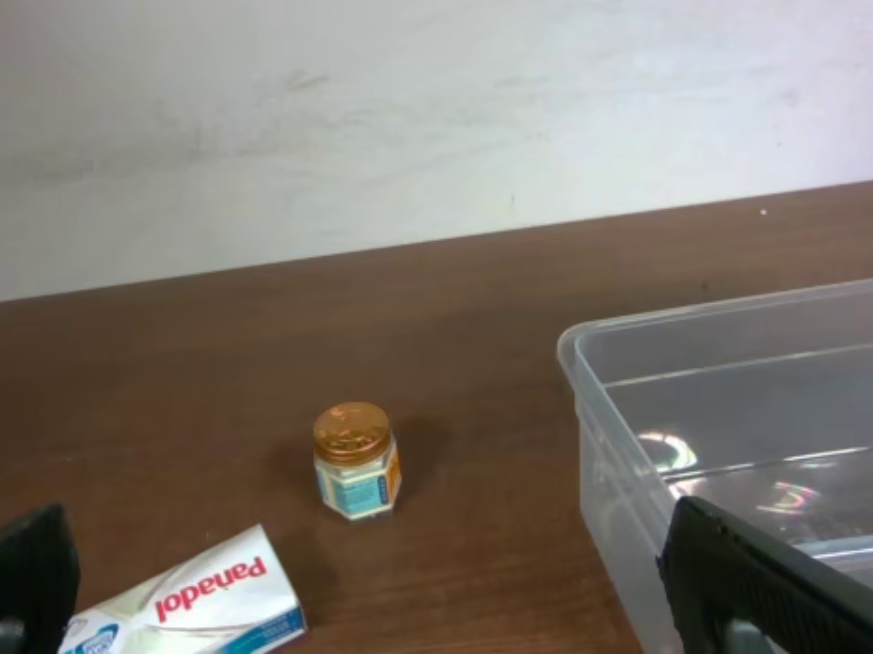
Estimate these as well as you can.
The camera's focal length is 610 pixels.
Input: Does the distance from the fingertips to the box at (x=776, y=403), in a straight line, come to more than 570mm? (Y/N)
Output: N
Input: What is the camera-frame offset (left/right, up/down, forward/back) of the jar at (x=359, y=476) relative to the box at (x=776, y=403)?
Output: 204mm left, 38mm down, 12mm forward
